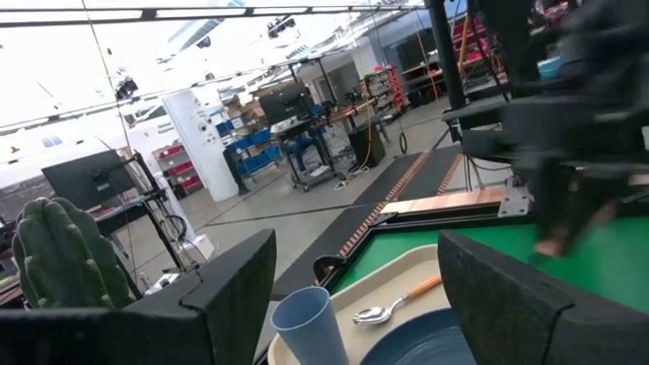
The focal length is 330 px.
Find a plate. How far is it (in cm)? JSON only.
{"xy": [427, 341], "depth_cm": 46.3}
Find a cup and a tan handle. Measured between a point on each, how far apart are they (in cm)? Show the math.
Cup: pixel (311, 305), depth ≈ 51.0 cm
Tan handle: pixel (433, 282), depth ≈ 57.1 cm
Offset in the image plane ≈ 21.0 cm
Depth offset = 57.1 - 51.0 = 6.1 cm
Distance = sqrt(offset in the image plane^2 + depth offset^2) = sqrt(21.0^2 + 6.1^2) = 21.9 cm
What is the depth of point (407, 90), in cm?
506.8
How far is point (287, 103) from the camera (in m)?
4.399
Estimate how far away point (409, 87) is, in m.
5.059
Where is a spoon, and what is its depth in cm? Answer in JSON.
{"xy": [372, 315], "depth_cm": 54.9}
